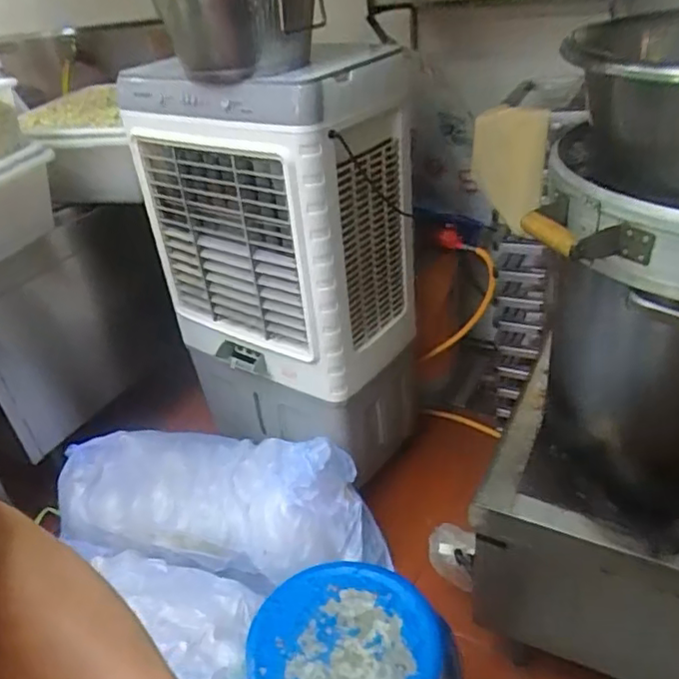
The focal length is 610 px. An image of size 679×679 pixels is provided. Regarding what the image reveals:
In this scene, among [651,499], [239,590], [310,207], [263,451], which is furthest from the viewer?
[263,451]

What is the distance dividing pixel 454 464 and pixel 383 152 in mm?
941

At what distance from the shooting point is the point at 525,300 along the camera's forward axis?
1.625 meters

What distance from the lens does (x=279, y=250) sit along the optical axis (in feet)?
4.045

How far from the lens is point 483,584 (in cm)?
114.5

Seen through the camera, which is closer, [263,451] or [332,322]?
[332,322]

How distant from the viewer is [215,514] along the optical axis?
4.613ft

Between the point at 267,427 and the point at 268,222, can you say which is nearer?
the point at 268,222

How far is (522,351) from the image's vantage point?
1671 mm

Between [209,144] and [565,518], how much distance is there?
920 mm

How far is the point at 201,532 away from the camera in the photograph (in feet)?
4.639

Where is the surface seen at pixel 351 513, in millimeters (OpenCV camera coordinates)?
(29, 408, 1419)

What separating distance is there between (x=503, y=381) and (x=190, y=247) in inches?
37.11

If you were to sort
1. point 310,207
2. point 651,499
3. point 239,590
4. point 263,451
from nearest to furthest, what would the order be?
point 651,499
point 310,207
point 239,590
point 263,451

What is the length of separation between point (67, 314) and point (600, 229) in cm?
138.3

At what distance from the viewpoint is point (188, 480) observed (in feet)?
4.772

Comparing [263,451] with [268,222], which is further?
[263,451]

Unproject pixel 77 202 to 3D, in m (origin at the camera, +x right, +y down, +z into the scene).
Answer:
(-0.658, -0.345, 1.522)

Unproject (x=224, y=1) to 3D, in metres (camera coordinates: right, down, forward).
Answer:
(-0.177, -0.520, 0.932)

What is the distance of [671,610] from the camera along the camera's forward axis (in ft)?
3.060

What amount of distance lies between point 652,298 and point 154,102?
38.41 inches

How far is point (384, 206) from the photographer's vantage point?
126.2 cm

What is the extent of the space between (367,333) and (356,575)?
1.862 ft
